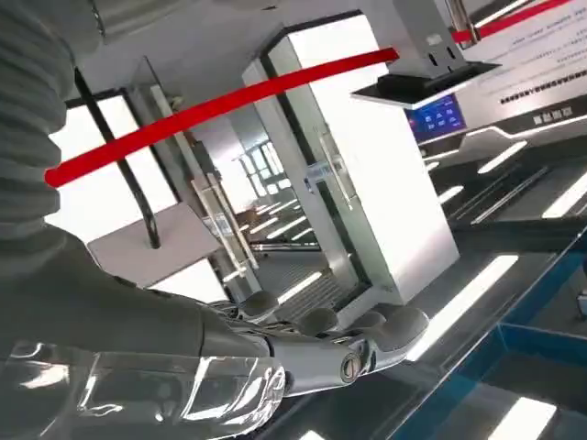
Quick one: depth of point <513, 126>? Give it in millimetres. 6094mm
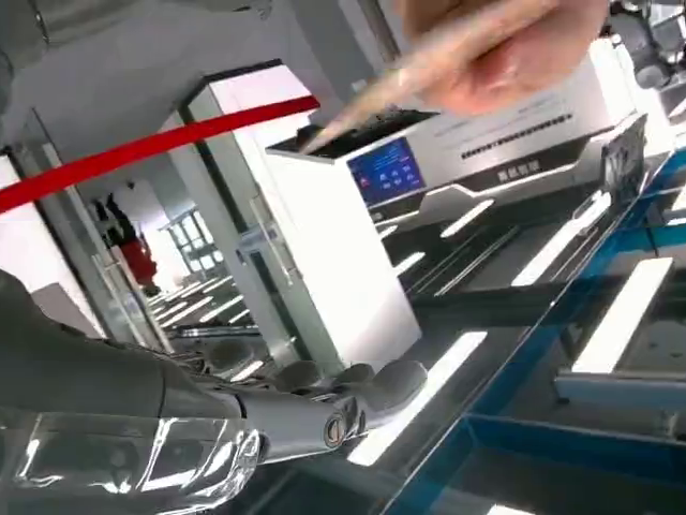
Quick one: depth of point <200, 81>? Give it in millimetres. 3195mm
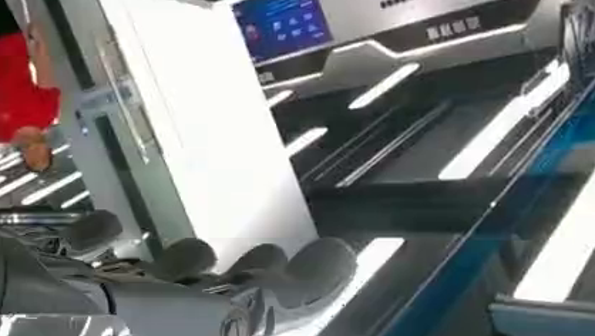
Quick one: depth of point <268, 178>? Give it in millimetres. 3631mm
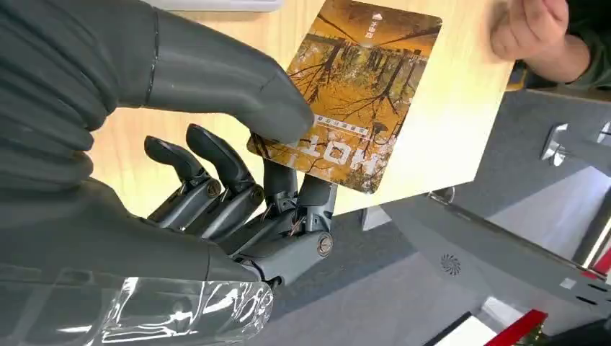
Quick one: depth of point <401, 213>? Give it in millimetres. 1472mm
